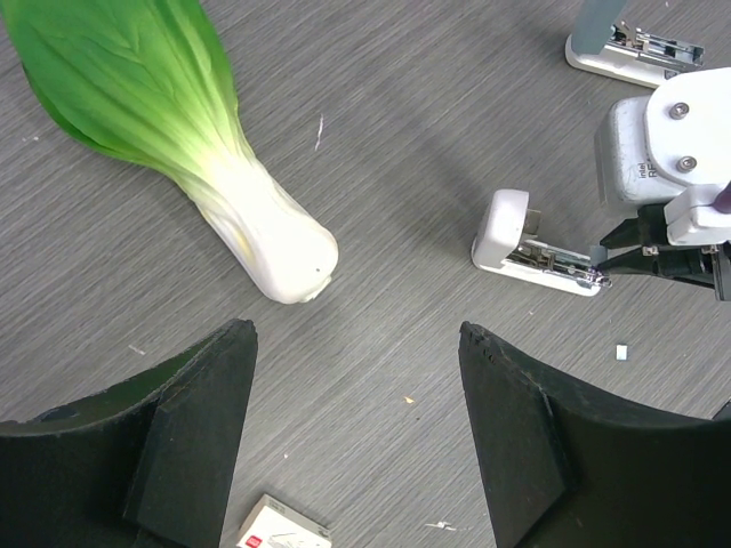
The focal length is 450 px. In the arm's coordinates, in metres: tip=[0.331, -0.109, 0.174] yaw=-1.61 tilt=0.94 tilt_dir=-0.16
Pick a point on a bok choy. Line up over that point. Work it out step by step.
Bok choy: at (130, 74)
Spot straight below the gripper: (319, 315)
Error right in the image ≈ -0.102 m
Error up in the image ≈ 0.124 m
Image right, in the arm's axes = (cos(yaw), sin(yaw)) = (cos(-1.61), sin(-1.61)) = (-0.039, -0.999)
Image up, in the arm's axes = (-sin(yaw), cos(yaw)) = (0.999, -0.039)
Move = error right × image right + error up × image up = -0.102 × (-0.039, -0.999) + 0.124 × (0.999, -0.039) = (0.128, 0.097) m
Target = tip + move = (0.331, -0.109) + (0.128, 0.097) = (0.459, -0.012) m
Distance to move = √(0.128² + 0.097²) = 0.161 m
Lined up to begin with (within 0.02 m)? 0.161 ≥ 0.02, so no
